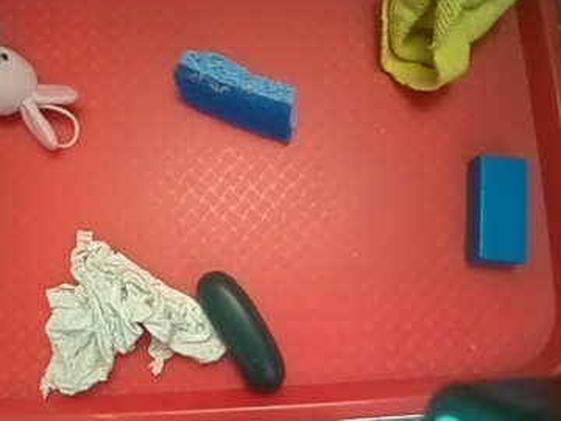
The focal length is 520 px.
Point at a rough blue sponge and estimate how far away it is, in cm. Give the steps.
Pixel: (218, 88)
Edges: (177, 69), (295, 118)
Size in the image = √((295 − 177)² + (118 − 69)²) = 128 px
Physical size ≈ 7.6 cm
Depth = focal length × physical size ÷ size in the image = 520 × 7.6 ÷ 128 = 30.9 cm
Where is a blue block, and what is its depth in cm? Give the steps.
Pixel: (499, 178)
Edges: (497, 156), (497, 264)
Size in the image = 264 − 156 = 108 px
Physical size ≈ 6.7 cm
Depth = focal length × physical size ÷ size in the image = 520 × 6.7 ÷ 108 = 32.3 cm
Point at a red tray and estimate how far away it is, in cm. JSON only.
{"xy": [340, 225], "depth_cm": 31.4}
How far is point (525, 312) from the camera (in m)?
0.311
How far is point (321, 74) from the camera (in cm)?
32.2
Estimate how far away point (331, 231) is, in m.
0.314
